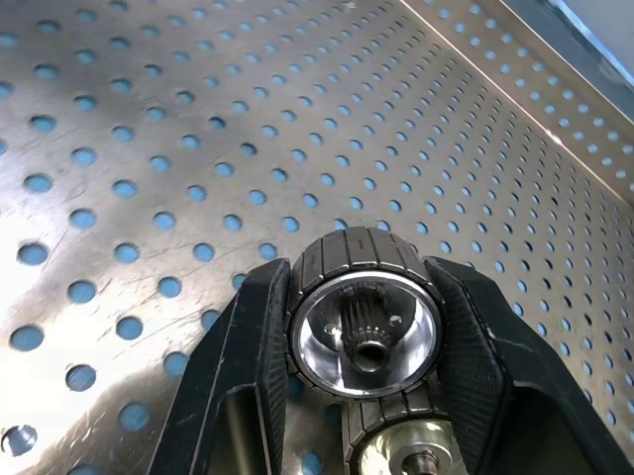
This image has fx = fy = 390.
which one is more distant the spot at pixel (91, 350) or the spot at pixel (150, 73)
Answer in a sentence.
Answer: Of the pair the spot at pixel (91, 350) and the spot at pixel (150, 73), the one farther out is the spot at pixel (150, 73).
which one is more distant the spot at pixel (183, 179) or the spot at pixel (391, 276)
Answer in a sentence.
Answer: Of the pair the spot at pixel (183, 179) and the spot at pixel (391, 276), the one farther out is the spot at pixel (183, 179).
which one is more distant the spot at pixel (571, 73) or the spot at pixel (477, 201)
Answer in a sentence.
Answer: Of the pair the spot at pixel (571, 73) and the spot at pixel (477, 201), the one farther out is the spot at pixel (571, 73).
Range to the spot at pixel (497, 208)? Answer in a sentence.
Answer: The estimated depth of the spot at pixel (497, 208) from the camera is 214mm.
